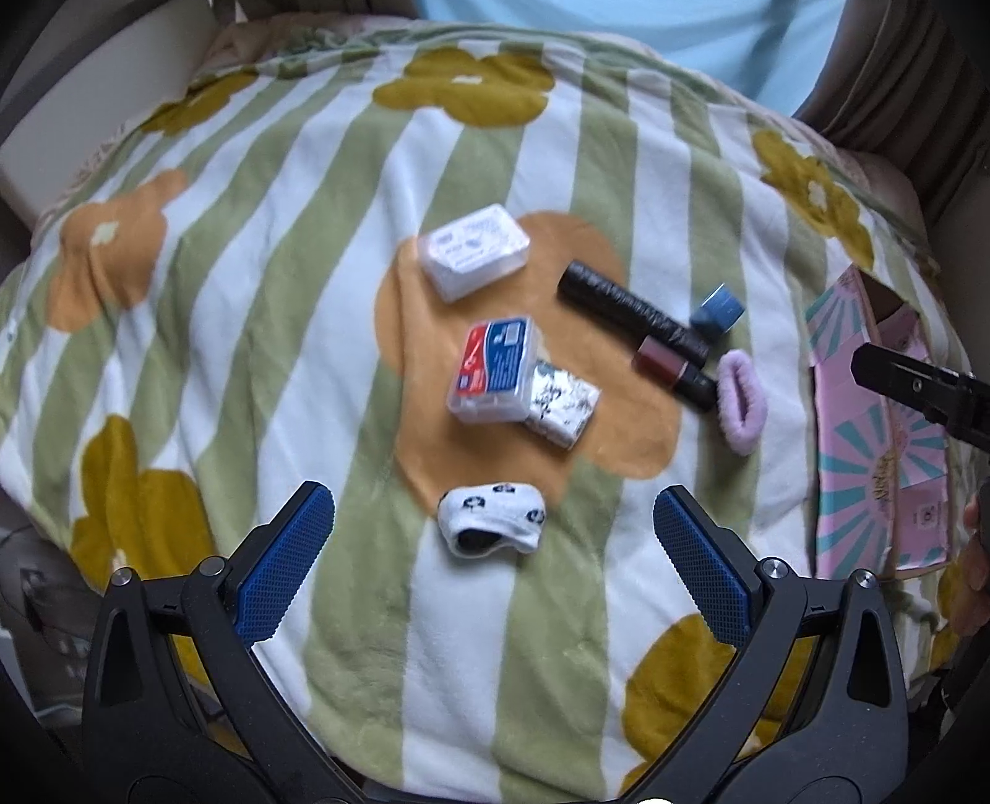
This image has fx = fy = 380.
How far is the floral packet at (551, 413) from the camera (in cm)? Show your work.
Real span ≈ 5.0 cm
Edge pixels: (540, 435), (572, 375)
Span in the image = sqrt((572 - 540)^2 + (435 - 375)^2) = 68 px
Depth = focal length * real span / span in the image = 380 * 5.0 / 68 = 27.9 cm
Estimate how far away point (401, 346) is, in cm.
28.7
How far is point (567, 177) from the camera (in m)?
0.365
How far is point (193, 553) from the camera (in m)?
0.209
